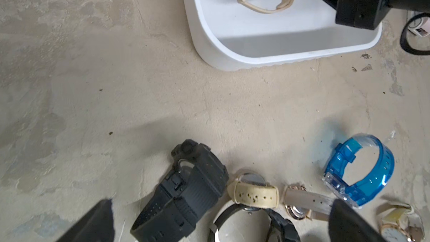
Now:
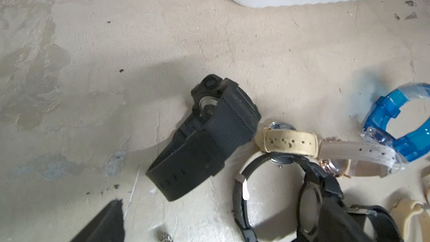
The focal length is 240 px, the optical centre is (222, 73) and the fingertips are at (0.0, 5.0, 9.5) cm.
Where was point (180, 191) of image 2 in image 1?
out of view
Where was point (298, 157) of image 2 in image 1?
[263, 208]
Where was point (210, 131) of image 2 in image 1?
[185, 198]
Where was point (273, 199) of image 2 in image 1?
out of view
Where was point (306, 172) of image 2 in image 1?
[271, 219]
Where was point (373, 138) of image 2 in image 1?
[330, 184]
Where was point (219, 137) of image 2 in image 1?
[192, 202]
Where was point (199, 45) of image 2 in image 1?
[180, 105]
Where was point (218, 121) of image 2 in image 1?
[191, 187]
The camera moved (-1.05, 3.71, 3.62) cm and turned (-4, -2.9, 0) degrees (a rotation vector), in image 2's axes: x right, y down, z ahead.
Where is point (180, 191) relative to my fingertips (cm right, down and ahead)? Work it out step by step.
Same point in image 1: out of view, so can't triangulate
Estimated depth ≈ 13.3 cm
Right of the camera ≈ -2.3 cm
Down from the camera ≈ 6.1 cm
From the fingertips = (right, down, depth) - fingertips = (-2.3, 6.1, 13.3) - (0.0, 5.0, 9.5) = (-2.3, 1.1, 3.8) cm
Between the fingers? no
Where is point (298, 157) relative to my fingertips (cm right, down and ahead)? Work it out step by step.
Same point in image 1: (263, 208)
Lens distortion: small, but non-square pixels can throw off triangulation
Estimated depth ≈ 18.1 cm
Right of the camera ≈ 5.8 cm
Down from the camera ≈ 5.9 cm
From the fingertips = (right, down, depth) - fingertips = (5.8, 5.9, 18.1) - (0.0, 5.0, 9.5) = (5.8, 0.9, 8.6) cm
Between the fingers? no
